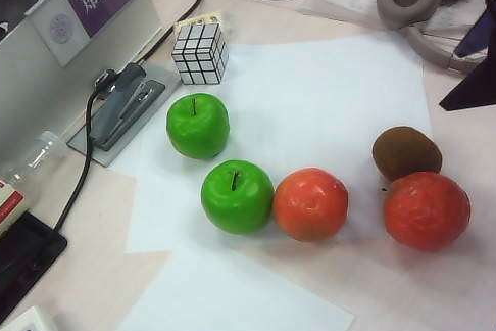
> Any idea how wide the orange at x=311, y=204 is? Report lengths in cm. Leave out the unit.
7
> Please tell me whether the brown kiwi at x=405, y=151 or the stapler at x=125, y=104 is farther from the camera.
stapler
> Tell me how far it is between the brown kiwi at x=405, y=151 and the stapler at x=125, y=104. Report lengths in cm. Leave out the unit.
37
